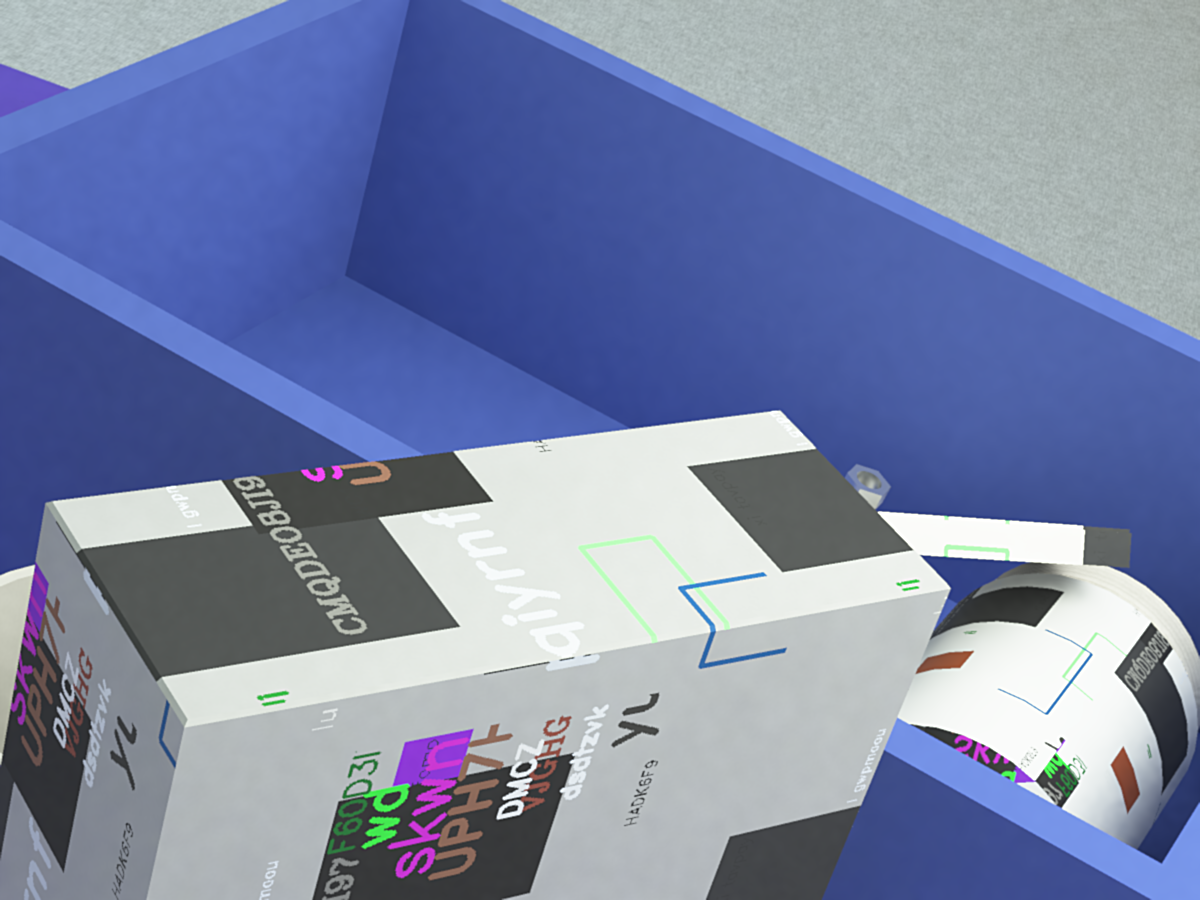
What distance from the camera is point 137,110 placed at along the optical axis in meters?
0.744

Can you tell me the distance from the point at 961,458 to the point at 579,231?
0.149m

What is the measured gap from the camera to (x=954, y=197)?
3.377 m

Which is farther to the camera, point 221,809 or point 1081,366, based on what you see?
point 1081,366

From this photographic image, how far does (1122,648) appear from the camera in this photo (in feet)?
2.310

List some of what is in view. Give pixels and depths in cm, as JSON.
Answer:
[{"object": "nut", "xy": [868, 484], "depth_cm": 80.1}]

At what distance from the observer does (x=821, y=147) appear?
3399 mm

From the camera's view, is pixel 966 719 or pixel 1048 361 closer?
pixel 966 719

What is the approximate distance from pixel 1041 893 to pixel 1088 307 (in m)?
0.261

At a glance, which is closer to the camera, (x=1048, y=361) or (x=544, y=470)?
(x=544, y=470)

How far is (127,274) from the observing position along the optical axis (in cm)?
78.4

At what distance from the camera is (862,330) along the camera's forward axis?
2.707ft

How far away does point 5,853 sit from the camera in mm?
470

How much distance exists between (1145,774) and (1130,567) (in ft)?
0.441

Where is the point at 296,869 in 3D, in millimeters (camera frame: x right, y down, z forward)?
(-51, 70, 434)

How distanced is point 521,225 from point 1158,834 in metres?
0.290

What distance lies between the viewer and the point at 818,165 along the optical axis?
2.683 ft

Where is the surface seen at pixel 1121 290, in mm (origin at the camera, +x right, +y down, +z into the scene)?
(662, -202, 3276)
